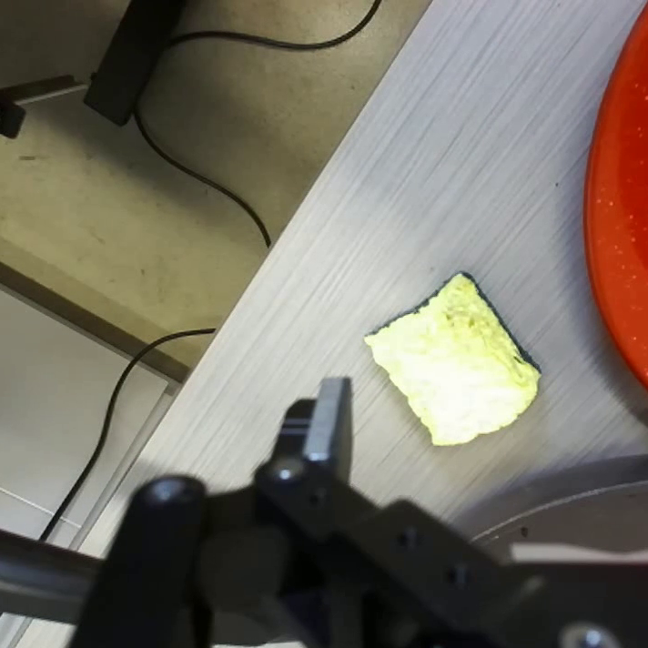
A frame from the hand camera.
Jaw opening for the yellow sponge located at <446, 351>? In centimetres, please. No need to be exact.
5
how far away is the yellow sponge located at <446, 351> from the camera in this shot
In centimetres, please. No need to be exact.
28
